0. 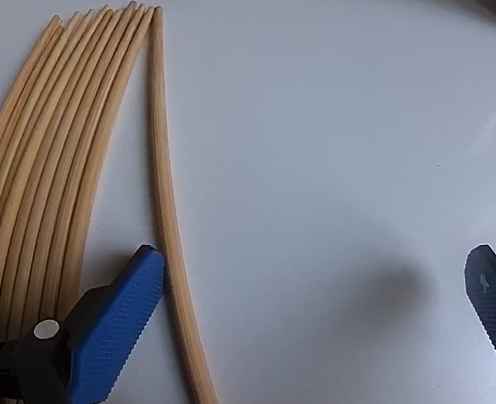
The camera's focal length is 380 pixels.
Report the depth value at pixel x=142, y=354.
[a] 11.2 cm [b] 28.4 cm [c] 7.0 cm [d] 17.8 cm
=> [a]
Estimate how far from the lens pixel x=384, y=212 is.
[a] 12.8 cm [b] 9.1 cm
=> [a]
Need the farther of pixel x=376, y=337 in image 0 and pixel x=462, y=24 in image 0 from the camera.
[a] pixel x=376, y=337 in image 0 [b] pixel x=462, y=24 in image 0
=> [b]
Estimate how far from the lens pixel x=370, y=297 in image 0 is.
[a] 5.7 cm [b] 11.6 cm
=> [b]
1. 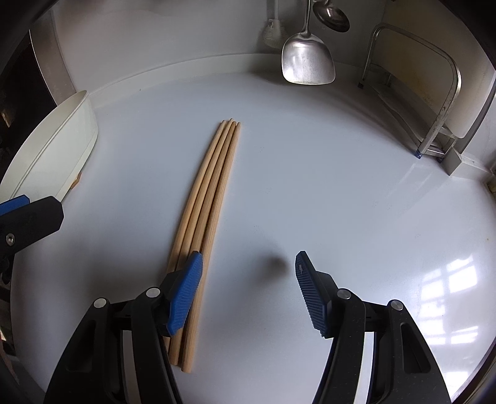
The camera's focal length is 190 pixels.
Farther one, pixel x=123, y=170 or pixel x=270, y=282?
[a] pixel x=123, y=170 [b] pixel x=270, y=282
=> [a]
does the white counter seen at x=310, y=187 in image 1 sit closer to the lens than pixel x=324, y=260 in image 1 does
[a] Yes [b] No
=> [b]
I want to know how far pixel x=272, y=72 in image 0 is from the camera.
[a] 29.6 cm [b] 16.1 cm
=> [b]
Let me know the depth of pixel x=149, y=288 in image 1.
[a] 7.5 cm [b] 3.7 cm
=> [a]
